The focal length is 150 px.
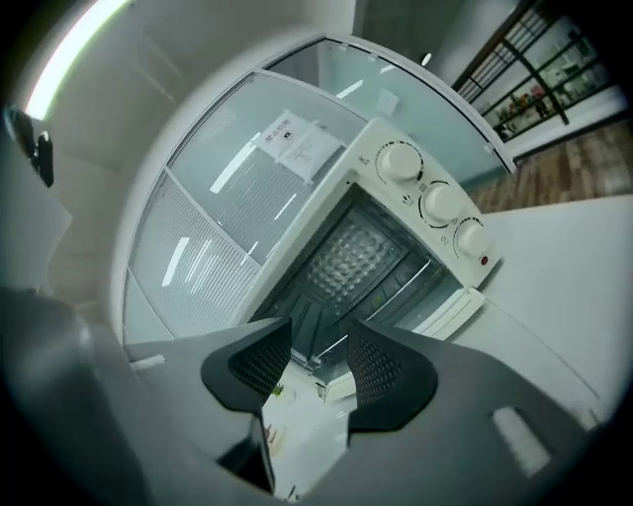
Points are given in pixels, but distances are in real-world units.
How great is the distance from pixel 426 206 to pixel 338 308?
0.398m

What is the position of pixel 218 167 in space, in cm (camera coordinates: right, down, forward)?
(-63.1, -51.9, 77.8)

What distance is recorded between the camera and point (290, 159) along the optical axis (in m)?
0.742

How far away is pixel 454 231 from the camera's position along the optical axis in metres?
0.133

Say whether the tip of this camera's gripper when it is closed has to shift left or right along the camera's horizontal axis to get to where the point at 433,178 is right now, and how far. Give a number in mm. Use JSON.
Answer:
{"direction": "right", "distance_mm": 130}

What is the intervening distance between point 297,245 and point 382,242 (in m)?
0.296

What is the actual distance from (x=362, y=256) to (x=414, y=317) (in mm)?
226

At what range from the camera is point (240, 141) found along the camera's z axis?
76.1 cm

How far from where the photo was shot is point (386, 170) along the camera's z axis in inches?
5.19

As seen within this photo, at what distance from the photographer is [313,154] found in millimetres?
733

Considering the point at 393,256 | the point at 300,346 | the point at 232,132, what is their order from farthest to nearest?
the point at 232,132 > the point at 393,256 > the point at 300,346

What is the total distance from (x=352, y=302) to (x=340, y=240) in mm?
189

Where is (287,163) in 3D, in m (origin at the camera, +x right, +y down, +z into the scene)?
(-0.164, -0.468, 0.744)

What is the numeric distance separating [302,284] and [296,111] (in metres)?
1.004

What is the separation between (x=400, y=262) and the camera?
0.356 metres

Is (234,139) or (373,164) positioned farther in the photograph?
(234,139)

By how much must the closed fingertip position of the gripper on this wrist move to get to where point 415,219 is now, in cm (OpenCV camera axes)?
(11.2, -8.4, 3.5)

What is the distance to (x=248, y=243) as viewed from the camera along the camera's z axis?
78.9cm

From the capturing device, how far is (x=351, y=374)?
222mm

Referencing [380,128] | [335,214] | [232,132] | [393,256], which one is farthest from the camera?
[232,132]

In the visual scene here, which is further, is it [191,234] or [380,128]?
[191,234]

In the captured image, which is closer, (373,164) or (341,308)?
(373,164)

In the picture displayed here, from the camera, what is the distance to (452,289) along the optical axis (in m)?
0.171

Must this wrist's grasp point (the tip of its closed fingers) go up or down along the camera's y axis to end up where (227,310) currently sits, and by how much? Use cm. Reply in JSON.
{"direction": "down", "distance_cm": 33.3}

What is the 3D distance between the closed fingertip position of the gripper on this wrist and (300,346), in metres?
0.251

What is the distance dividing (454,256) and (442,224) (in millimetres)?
43

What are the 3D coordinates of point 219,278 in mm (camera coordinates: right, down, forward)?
(-598, 178, 807)
